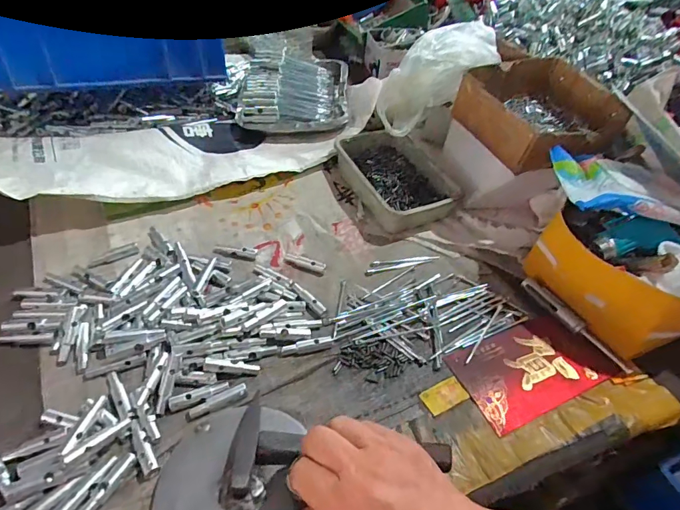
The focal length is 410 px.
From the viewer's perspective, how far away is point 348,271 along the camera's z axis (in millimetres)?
496

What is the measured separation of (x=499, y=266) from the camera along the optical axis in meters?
0.520

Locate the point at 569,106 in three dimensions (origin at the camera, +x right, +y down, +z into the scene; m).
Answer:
(0.336, -0.216, 0.603)

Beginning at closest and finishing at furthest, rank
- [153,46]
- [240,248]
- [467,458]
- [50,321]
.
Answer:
[467,458]
[50,321]
[240,248]
[153,46]

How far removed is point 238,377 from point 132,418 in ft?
0.300

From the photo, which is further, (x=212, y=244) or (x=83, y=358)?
(x=212, y=244)

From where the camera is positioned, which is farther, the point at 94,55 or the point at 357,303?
the point at 94,55

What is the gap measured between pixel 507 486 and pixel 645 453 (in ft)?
1.469

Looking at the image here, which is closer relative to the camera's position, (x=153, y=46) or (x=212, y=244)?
(x=212, y=244)

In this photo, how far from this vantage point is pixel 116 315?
405mm

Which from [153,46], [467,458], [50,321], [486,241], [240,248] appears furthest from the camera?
[153,46]

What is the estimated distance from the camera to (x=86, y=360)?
15.05 inches

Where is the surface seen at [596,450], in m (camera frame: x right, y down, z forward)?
(0.234, 0.178, 0.376)

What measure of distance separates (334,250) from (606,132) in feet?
1.319

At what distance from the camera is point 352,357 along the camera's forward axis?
1.334ft

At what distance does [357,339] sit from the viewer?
0.423m

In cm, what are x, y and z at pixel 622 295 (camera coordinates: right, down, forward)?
(27.4, 3.9, 40.1)

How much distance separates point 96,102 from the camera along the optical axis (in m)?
0.643

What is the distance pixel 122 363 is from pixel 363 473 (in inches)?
9.67

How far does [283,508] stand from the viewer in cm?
30.8

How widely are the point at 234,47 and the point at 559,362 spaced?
0.863 metres

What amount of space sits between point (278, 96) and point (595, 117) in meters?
0.461

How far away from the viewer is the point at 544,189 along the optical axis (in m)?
0.573
